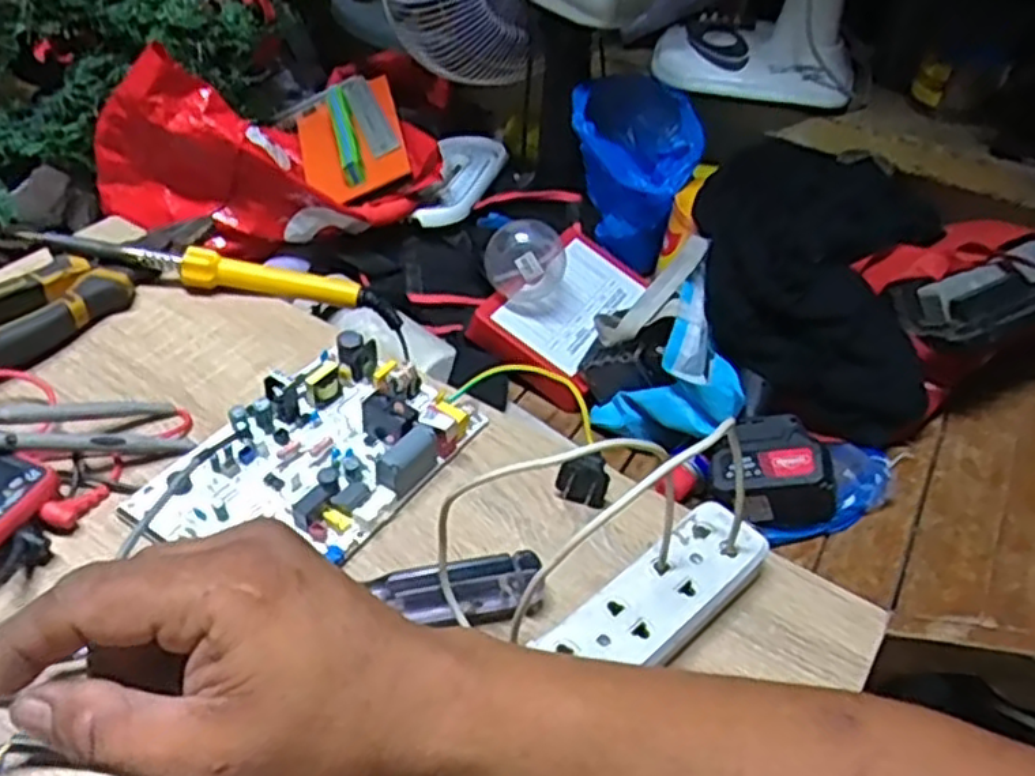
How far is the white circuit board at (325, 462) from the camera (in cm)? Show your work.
Edge pixels: (119, 556), (372, 338)
True size ≈ 18.3 cm
Size in pixels = √((372 − 119)² + (556 − 338)²) = 334 px
Focal length ≈ 850 px
Distance from the camera = focal length × true size ÷ size in pixels = 850 × 18.3 ÷ 334 = 46.6 cm
